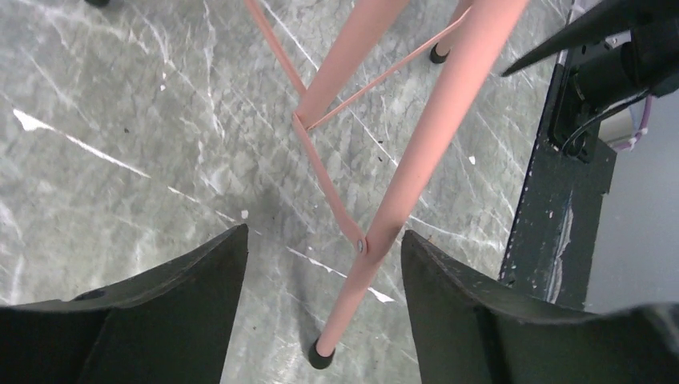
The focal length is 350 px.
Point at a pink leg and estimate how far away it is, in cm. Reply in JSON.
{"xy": [373, 15], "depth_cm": 16.0}
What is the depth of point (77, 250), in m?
0.237
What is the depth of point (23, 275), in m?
0.225
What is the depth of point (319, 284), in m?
0.291
